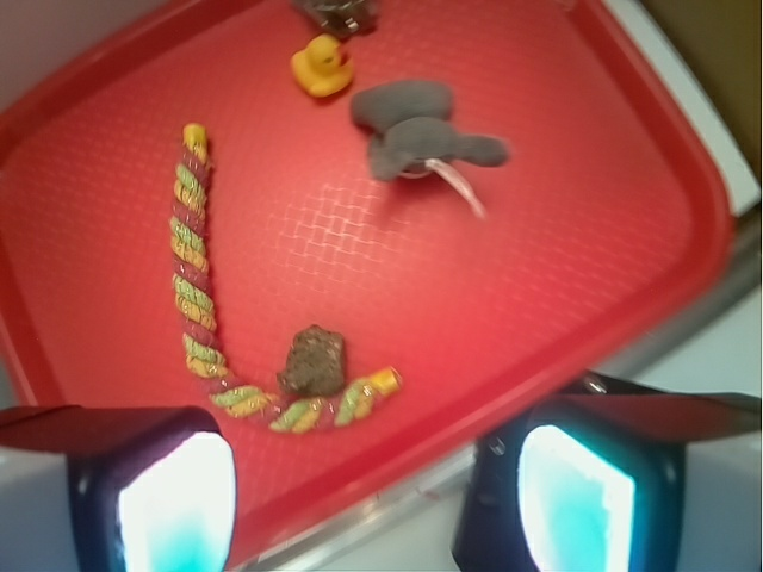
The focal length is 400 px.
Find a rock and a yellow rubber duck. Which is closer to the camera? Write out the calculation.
Rock: at (314, 372), depth ≈ 19.2 cm
Yellow rubber duck: at (322, 68), depth ≈ 22.1 cm
Comparison: 19.2 < 22.1
Answer: rock
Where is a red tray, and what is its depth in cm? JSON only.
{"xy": [605, 231], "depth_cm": 22.6}
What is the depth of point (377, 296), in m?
0.222
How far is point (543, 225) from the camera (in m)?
0.226
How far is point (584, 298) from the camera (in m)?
0.222
